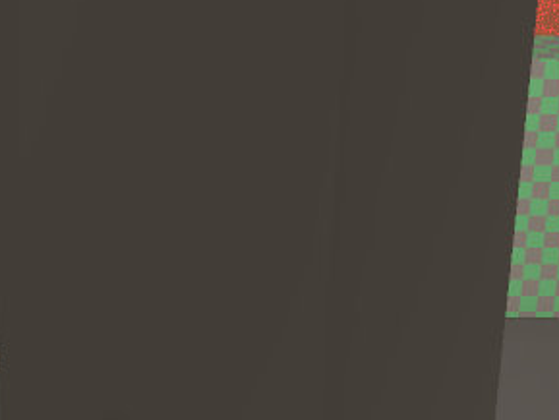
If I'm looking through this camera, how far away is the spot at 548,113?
277.8 cm or so.

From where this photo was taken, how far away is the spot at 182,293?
The spot at 182,293 sits about 52.6 cm away.

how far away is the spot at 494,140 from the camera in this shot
It's 69.9 cm away.

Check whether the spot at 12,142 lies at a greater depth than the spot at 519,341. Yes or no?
no

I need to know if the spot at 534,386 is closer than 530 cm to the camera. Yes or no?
yes

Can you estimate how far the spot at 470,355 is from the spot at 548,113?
Somewhere around 209.7 cm.

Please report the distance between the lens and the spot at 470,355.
About 73.7 cm from the camera.

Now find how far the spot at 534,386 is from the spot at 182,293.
About 221.9 cm, straight-line.

